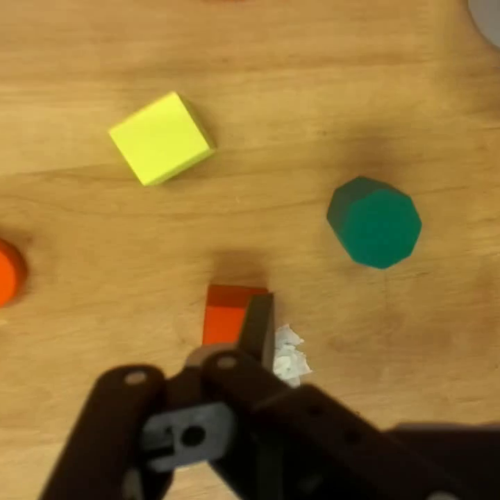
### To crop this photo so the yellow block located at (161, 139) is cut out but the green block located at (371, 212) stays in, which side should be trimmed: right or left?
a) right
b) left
b

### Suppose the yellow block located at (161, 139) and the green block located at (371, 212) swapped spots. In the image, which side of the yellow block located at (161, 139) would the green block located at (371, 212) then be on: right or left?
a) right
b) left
b

